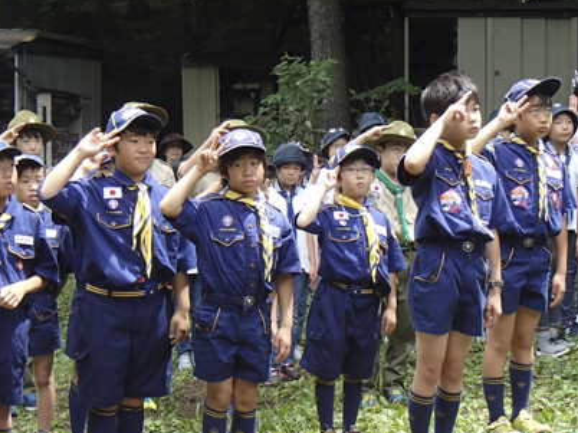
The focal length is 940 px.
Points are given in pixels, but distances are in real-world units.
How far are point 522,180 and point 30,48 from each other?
48.8 feet

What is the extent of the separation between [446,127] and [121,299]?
2.03 metres

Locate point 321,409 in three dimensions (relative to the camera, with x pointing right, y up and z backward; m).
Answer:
(0.22, -1.29, -6.26)

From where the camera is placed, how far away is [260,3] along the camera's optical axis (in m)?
21.9

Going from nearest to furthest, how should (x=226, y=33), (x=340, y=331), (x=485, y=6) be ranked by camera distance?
(x=340, y=331), (x=485, y=6), (x=226, y=33)

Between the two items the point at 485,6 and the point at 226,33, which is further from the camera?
the point at 226,33

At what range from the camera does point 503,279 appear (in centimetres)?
578

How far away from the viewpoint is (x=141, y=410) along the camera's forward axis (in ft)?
18.0

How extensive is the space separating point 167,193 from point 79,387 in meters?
1.17

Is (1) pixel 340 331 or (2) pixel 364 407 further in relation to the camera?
(2) pixel 364 407

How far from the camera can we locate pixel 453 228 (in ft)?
16.8

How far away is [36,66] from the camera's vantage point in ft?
62.7

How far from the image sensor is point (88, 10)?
92.6ft

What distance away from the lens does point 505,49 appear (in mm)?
17570

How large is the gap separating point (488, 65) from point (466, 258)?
13010 mm

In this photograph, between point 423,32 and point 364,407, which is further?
point 423,32

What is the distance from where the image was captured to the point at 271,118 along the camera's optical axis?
1223cm

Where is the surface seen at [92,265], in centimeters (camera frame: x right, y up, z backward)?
(-107, -27, -512)

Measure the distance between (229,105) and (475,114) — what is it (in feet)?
52.0

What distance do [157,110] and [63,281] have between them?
183 centimetres

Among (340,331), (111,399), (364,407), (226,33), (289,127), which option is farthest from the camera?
(226,33)

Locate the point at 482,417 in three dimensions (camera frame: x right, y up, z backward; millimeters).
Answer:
(1349, -1404, -6488)

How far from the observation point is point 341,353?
6.15 m
